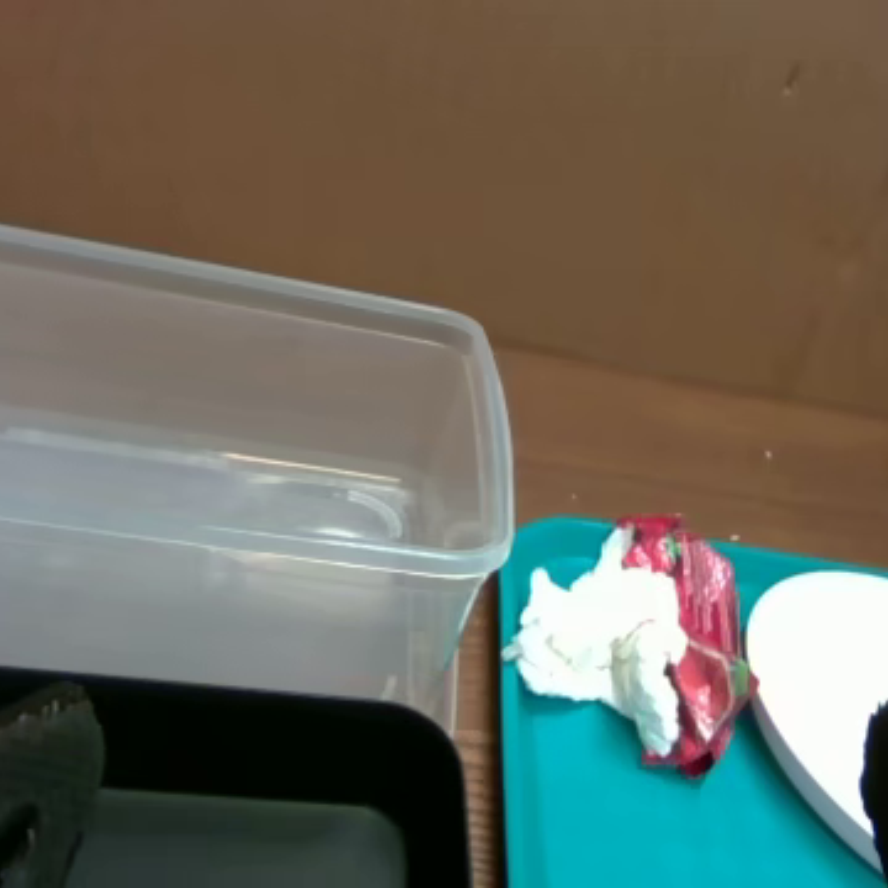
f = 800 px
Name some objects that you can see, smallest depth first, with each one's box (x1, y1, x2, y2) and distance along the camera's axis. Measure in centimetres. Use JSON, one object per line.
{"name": "red snack wrapper", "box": [617, 516, 757, 777], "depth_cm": 31.9}
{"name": "crumpled white tissue", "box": [503, 530, 688, 757], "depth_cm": 32.8}

